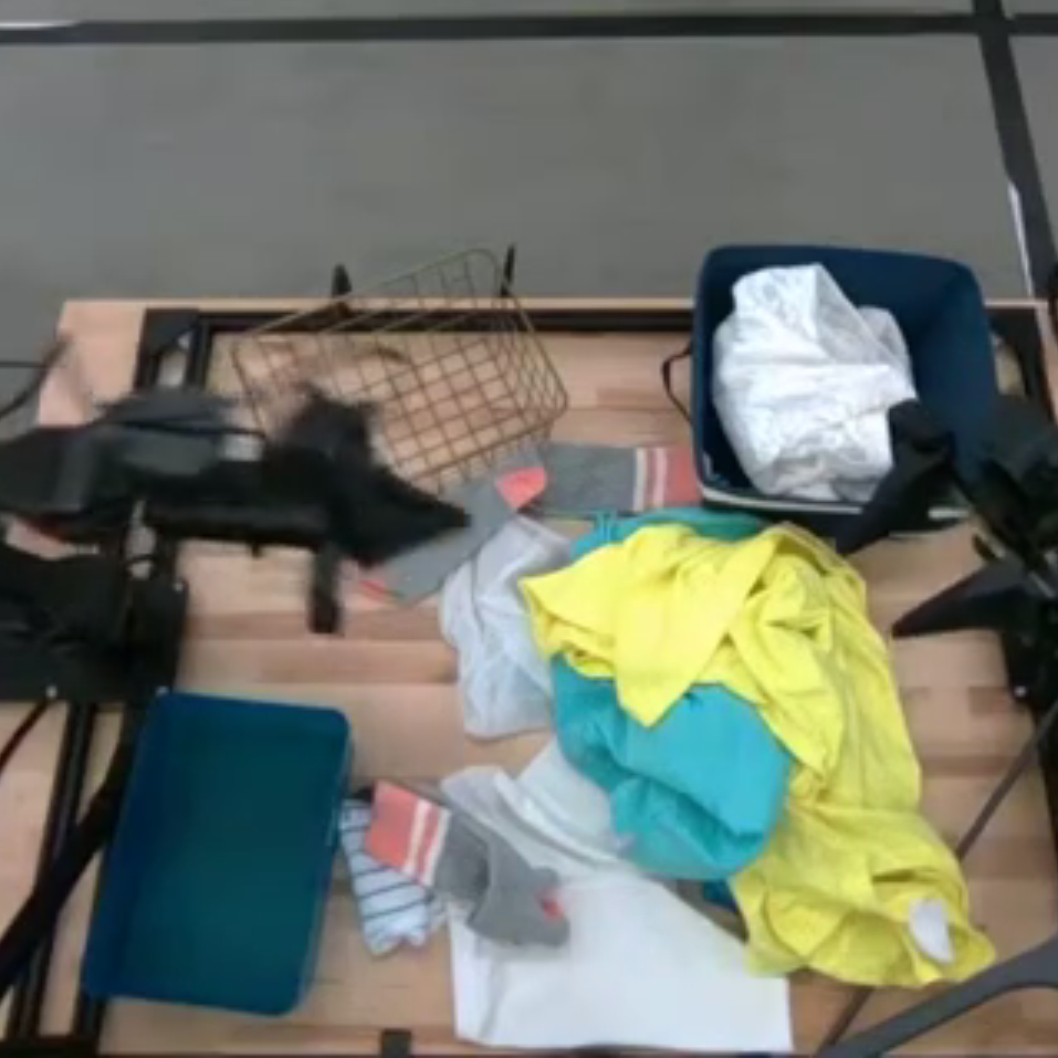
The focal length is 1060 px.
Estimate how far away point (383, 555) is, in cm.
71.2
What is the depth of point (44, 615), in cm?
88.5
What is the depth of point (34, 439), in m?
0.683
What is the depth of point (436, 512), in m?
0.710
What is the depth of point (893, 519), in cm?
63.7
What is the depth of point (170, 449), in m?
0.606
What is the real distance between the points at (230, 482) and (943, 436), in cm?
44.6
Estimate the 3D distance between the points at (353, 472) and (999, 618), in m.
0.420
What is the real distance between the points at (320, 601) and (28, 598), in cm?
38.3
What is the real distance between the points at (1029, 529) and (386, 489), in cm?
39.8
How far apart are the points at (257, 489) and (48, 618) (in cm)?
34.0
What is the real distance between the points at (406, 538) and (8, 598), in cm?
39.6
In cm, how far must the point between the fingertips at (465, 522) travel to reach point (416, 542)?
3.6
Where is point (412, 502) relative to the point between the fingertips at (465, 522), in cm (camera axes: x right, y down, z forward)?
-3.5, -1.4, -0.7
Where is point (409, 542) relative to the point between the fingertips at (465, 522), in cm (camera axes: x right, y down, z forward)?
-3.7, 1.3, -0.8
